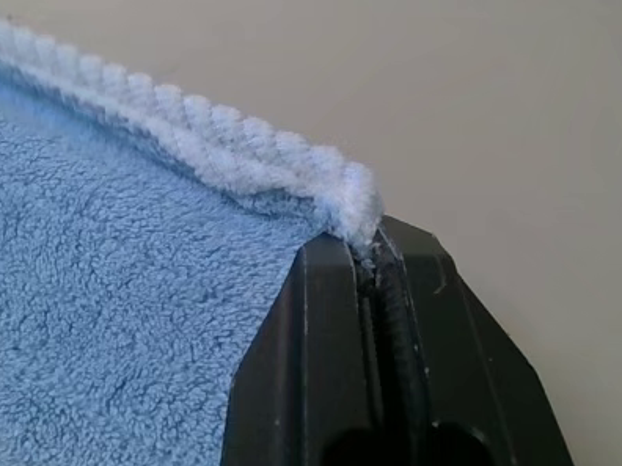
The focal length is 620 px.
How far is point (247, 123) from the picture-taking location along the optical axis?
0.417ft

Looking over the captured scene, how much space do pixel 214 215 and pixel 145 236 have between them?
0.48 inches

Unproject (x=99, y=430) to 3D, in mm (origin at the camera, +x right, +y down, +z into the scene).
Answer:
(-30, 28, 89)

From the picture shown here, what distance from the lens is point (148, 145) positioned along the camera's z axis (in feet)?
0.382

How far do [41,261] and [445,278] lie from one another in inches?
2.72

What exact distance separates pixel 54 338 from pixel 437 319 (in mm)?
64

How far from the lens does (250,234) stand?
0.338 ft

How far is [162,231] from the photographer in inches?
4.11

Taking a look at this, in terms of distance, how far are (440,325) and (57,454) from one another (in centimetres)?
5.9

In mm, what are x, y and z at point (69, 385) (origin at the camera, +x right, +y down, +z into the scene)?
(-37, 23, 94)

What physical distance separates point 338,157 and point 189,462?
0.061 meters

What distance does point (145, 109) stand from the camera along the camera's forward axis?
4.83 inches

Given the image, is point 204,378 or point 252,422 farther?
point 204,378

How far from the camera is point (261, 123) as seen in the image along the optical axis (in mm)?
124

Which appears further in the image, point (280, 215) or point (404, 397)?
point (280, 215)

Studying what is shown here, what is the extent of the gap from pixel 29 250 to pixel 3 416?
2.8 centimetres

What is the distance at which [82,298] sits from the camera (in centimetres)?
10.0

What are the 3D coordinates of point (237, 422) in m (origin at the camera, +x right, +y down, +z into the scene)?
(-0.007, 0.019, 0.064)

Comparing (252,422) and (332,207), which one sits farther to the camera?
(332,207)

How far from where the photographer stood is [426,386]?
60 mm

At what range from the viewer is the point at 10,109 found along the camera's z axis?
0.412 ft
